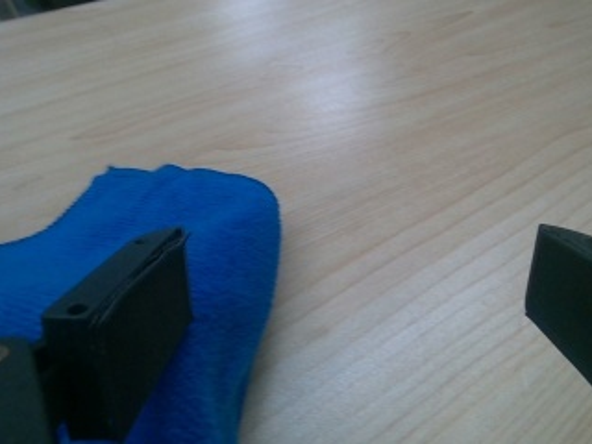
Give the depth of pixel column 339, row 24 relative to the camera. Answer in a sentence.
Pixel column 339, row 24 lies at roughly 32.5 cm from the camera.

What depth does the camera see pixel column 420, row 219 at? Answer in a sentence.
The picture puts pixel column 420, row 219 at a depth of 19.8 cm.

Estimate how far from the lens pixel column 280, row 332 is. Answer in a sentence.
Seen from the camera, pixel column 280, row 332 lies at a depth of 16.4 cm.

